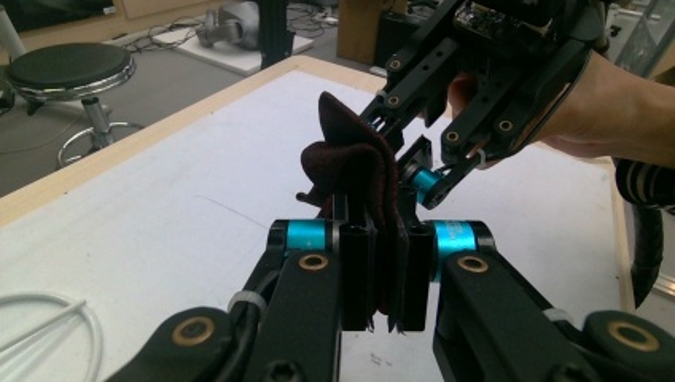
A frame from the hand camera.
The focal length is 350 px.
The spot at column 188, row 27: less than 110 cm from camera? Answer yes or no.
no

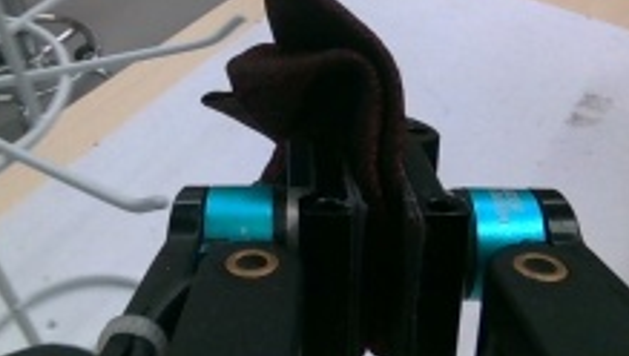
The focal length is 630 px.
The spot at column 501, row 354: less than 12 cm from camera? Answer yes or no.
yes

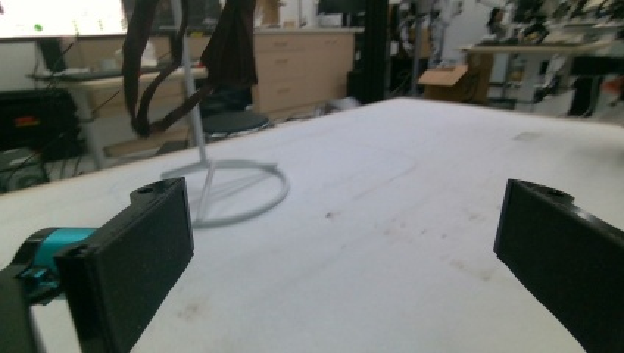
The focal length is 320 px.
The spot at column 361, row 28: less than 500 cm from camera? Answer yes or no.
yes

